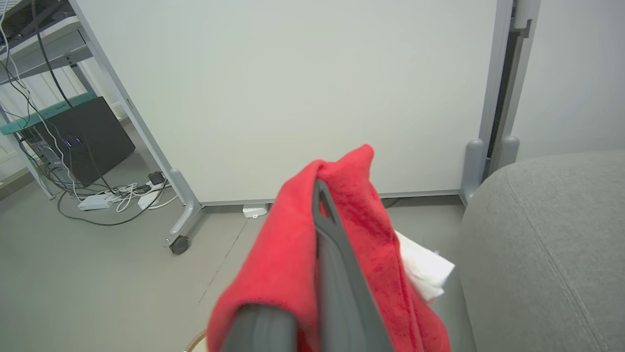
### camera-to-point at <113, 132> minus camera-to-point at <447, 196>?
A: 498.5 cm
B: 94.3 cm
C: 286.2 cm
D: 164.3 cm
B

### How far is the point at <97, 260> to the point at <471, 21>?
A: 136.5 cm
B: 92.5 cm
A

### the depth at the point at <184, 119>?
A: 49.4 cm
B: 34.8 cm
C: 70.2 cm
C

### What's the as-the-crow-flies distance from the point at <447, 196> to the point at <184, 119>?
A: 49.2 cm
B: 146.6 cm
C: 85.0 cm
C

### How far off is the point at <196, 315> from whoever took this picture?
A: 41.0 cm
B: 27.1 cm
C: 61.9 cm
C

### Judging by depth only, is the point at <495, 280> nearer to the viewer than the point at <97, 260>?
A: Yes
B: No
A

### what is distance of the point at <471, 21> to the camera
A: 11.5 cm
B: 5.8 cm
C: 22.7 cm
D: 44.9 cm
D

